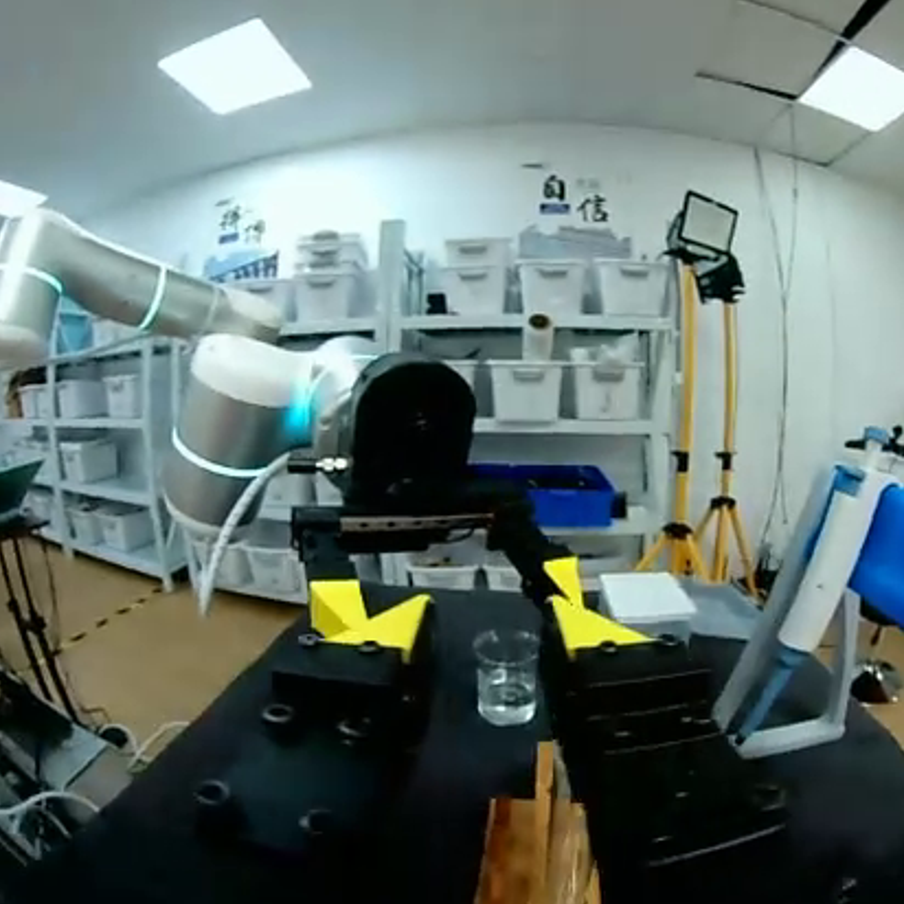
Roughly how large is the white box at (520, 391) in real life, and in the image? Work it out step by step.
Physical size ≈ 24.2 cm
Opposite edges: (495, 390), (558, 394)
Size in pixels = √((558 − 495)² + (394 − 390)²) = 63 px
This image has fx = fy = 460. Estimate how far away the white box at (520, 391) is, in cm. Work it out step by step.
Depth = focal length × physical size ÷ size in pixels = 460 × 24.2 ÷ 63 = 176.7 cm
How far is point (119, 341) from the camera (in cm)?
195.9
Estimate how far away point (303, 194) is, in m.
2.342
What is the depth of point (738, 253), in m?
2.184
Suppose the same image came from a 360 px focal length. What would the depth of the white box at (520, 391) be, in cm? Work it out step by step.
Depth = focal length × physical size ÷ size in pixels = 360 × 24.2 ÷ 63 = 138.3 cm
